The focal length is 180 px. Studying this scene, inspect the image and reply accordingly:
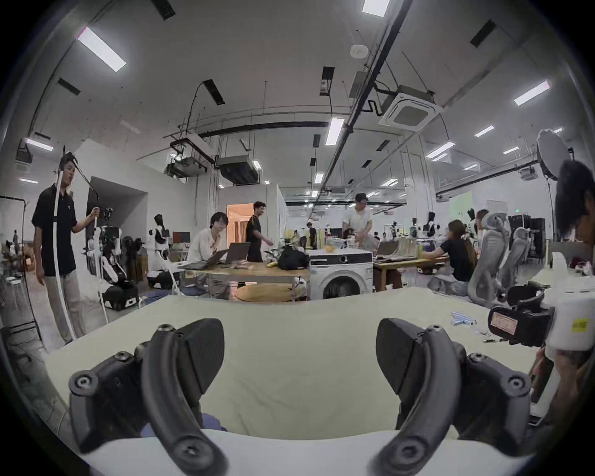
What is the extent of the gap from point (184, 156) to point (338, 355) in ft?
20.694

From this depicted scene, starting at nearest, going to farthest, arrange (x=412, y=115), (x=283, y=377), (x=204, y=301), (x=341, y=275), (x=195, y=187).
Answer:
(x=283, y=377), (x=204, y=301), (x=341, y=275), (x=412, y=115), (x=195, y=187)

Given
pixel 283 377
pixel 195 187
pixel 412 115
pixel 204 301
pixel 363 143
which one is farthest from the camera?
pixel 363 143

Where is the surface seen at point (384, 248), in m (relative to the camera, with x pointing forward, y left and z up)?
(1.818, -0.970, -0.105)

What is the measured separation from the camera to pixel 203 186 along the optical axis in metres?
5.635

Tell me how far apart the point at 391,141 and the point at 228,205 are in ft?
24.278

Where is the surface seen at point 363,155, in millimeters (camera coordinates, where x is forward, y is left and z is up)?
(7880, -3300, 4179)

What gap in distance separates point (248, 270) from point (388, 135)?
768.2cm

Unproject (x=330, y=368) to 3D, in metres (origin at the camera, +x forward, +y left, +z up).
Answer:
(0.455, -0.104, -0.411)

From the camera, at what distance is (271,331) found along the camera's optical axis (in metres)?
0.723

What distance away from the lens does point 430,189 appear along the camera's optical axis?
5.376m

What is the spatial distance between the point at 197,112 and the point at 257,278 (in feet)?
20.144

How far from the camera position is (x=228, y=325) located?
2.484 ft

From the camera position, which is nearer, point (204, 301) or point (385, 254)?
point (204, 301)

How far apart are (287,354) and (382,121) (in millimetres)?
3962

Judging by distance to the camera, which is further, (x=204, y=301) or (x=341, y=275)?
(x=341, y=275)

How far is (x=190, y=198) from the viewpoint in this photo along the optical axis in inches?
214.90

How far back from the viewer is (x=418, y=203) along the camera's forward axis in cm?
557.0

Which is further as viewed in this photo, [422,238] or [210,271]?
[422,238]

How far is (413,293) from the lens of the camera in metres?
1.063

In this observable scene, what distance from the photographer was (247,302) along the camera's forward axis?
1119 millimetres

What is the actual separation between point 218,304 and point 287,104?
5.732m

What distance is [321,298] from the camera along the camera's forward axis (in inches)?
59.26
